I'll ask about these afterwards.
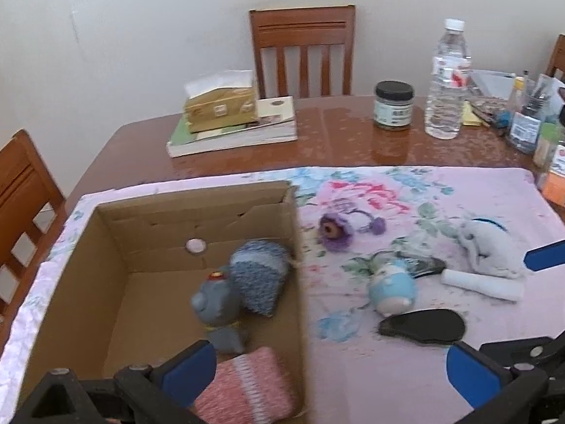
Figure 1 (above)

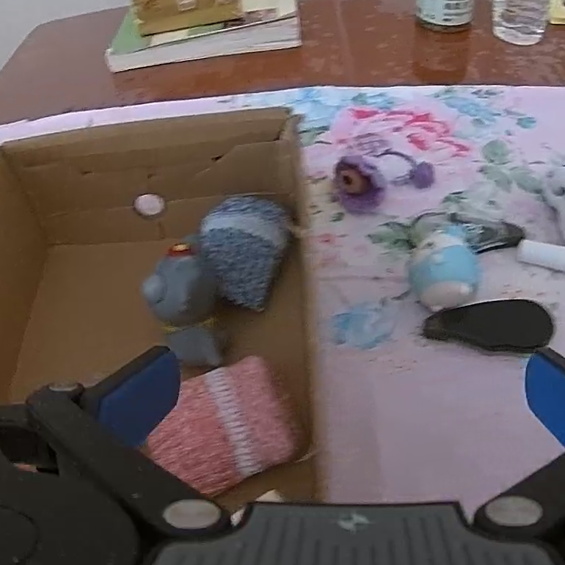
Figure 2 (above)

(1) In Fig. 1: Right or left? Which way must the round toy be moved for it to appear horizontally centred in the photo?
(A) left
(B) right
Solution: A
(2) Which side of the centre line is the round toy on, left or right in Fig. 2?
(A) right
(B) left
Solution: A
